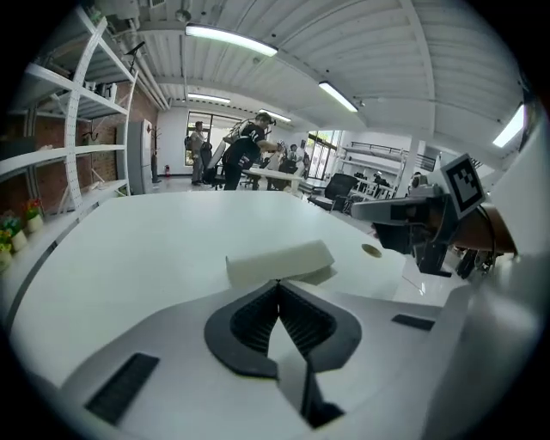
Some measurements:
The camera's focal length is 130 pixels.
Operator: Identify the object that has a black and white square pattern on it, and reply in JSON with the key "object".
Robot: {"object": "fiducial marker"}
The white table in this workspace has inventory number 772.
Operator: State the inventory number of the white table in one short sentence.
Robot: The white table's inventory number is 772.
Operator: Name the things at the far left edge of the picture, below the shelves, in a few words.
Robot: Small potted flowers
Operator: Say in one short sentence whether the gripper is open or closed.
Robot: The gripper's fingertips are closed together.
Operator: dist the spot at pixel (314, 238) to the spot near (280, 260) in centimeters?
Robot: 15.0 centimetres
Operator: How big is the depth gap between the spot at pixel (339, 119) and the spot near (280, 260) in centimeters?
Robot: 318.0 centimetres
